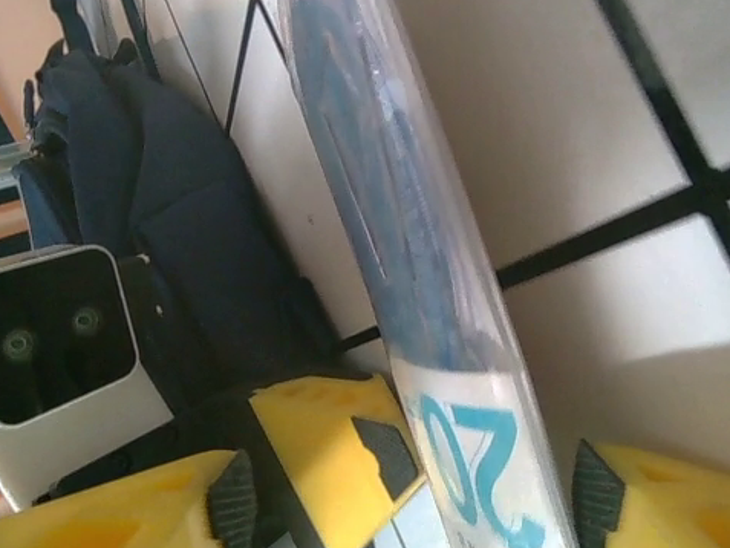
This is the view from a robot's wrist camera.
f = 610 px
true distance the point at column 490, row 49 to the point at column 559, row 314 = 4.4cm
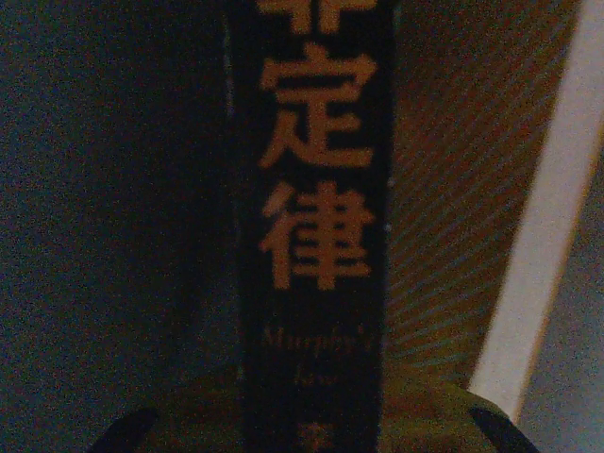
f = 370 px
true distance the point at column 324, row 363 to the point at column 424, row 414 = 2.2cm
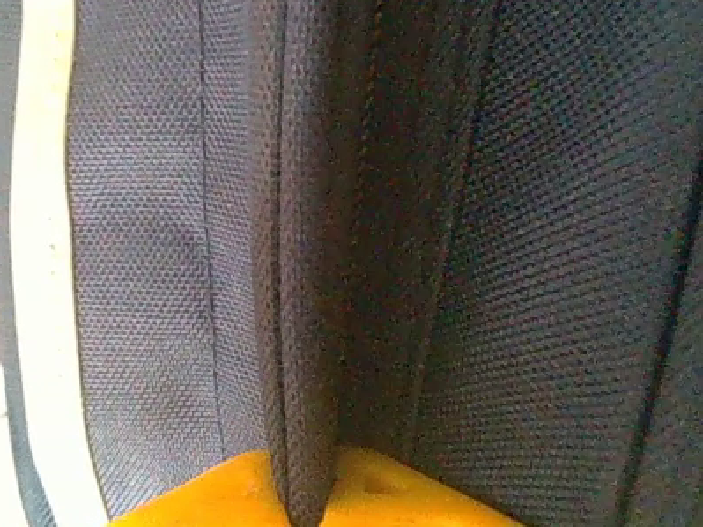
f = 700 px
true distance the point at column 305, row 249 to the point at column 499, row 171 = 2.1cm
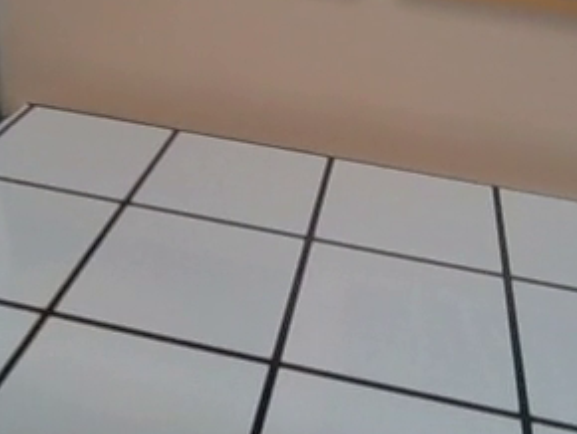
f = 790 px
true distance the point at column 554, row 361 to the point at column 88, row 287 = 20.6cm
